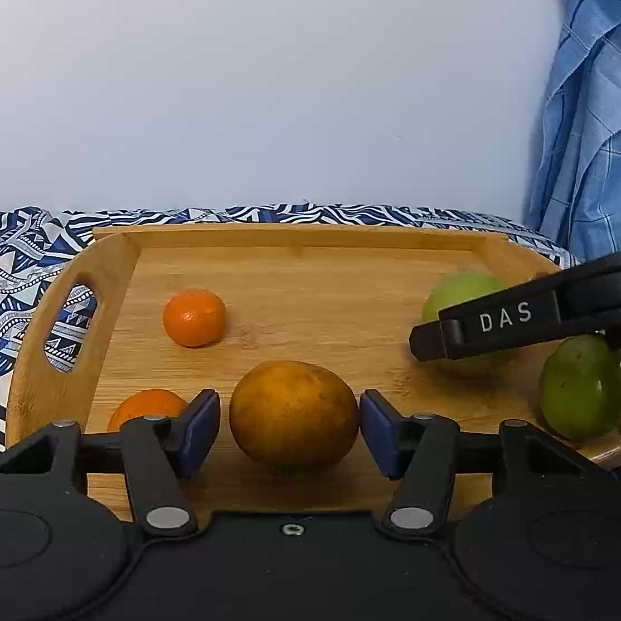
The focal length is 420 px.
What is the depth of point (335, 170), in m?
0.51
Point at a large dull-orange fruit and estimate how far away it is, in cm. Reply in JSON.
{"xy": [294, 414], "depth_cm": 13.1}
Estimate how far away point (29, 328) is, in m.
0.18
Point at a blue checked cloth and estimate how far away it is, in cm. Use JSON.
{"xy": [618, 130], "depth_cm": 40.1}
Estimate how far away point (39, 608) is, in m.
0.04
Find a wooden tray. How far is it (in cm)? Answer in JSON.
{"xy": [295, 263], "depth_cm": 31.5}
